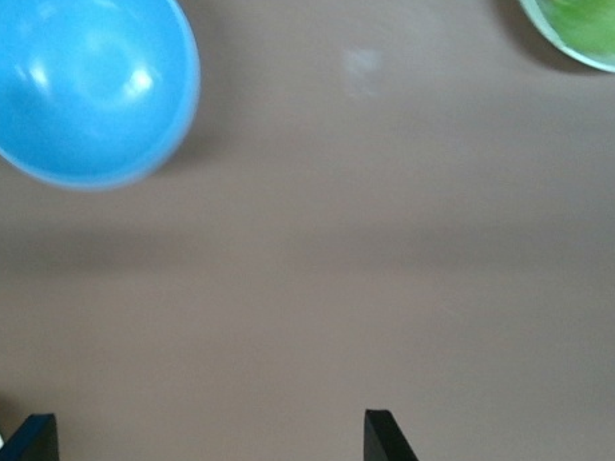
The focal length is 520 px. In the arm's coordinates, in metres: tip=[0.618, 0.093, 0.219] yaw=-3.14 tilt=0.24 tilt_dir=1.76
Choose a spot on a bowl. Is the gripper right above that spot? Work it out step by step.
Bowl: at (76, 66)
Where the gripper would land: (216, 213)
Gap right in the picture ≈ -0.086 m
Gap up in the picture ≈ 0.105 m
Picture right, in the arm's axes = (cos(yaw), sin(yaw)) = (cos(-3.14), sin(-3.14)) = (-1.000, -0.002)
Picture up, in the arm's axes = (-sin(yaw), cos(yaw)) = (0.002, -1.000)
Move = gap right × picture right + gap up × picture up = -0.086 × (-1.000, -0.002) + 0.105 × (0.002, -1.000) = (0.086, -0.105) m
New position = tip + move = (0.618, 0.093) + (0.086, -0.105) = (0.704, -0.012) m
Distance to move = √(0.086² + (-0.105)²) = 0.136 m
Lined up (within 0.02 m)? 0.136 ≥ 0.02, so no
